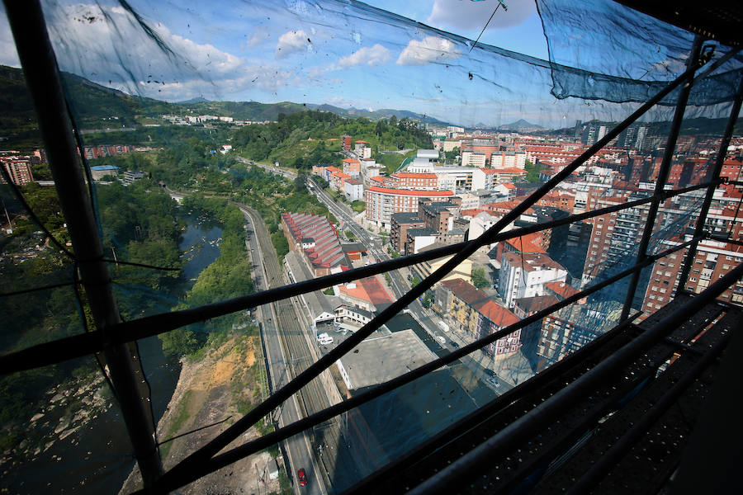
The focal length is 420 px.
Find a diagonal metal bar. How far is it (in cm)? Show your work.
Location: (409, 296)
Opposite edges: (166, 482), (698, 65)
Size in the image = √((698 - 166)² + (482 - 65)²) = 676 px
True size ≈ 260.0 cm
Depth = focal length × true size / size in the image = 420 × 260.0 / 676 = 161.5 cm
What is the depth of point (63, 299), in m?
1.415
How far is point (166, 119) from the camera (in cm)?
165.6
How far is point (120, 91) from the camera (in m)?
1.528
